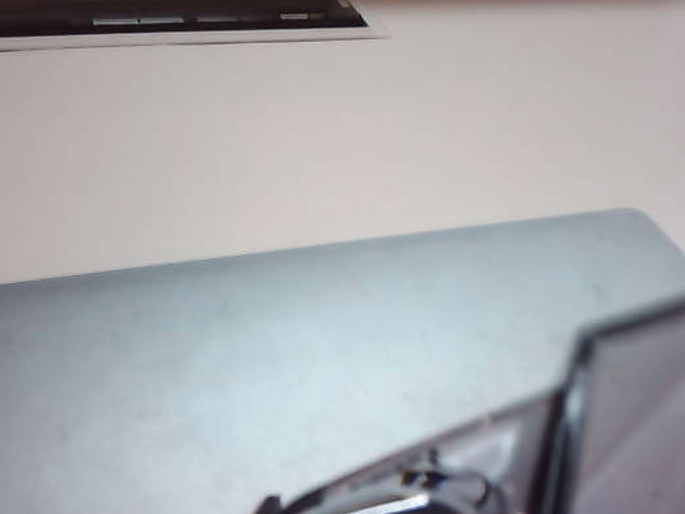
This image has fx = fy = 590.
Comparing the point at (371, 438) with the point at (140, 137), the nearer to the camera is the point at (371, 438).
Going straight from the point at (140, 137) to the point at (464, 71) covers 8.4 inches.
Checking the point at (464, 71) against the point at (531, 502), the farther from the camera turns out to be the point at (464, 71).
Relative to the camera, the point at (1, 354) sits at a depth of 7.0 inches.
